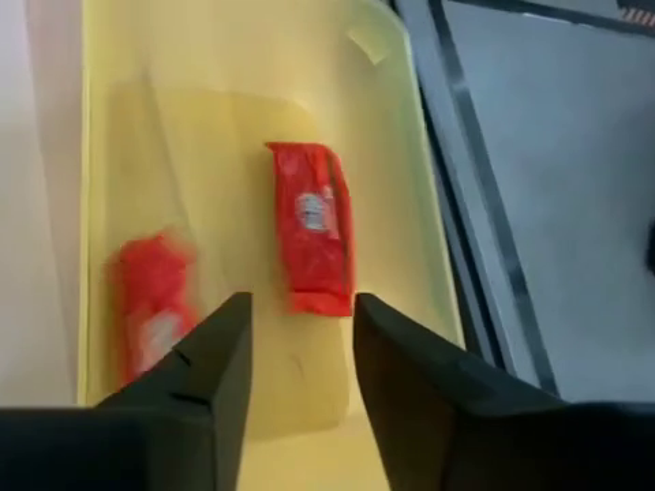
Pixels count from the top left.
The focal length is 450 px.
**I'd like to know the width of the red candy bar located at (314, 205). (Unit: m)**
Just about 0.034 m.

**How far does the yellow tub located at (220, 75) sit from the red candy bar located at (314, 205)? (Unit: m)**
Around 0.085 m, point to point.

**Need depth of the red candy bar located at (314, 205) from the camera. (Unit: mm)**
Somewhere near 199 mm.

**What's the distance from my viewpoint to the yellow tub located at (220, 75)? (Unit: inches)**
Looks like 8.8 in.

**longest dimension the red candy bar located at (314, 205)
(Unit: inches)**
It's about 3.1 in long.

